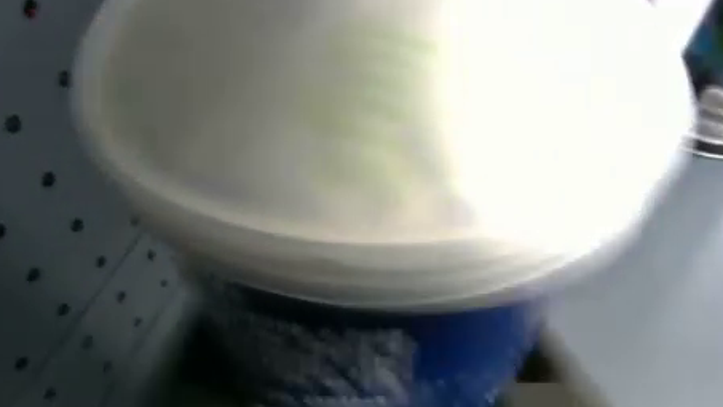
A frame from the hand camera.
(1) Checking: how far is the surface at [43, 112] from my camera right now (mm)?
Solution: 168 mm.
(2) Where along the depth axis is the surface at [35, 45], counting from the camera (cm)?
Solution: 16.0 cm.
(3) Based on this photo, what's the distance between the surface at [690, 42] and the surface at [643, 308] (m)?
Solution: 0.164 m.
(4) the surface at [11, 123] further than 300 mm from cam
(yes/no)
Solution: No.
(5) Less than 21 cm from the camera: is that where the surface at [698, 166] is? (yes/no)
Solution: No.
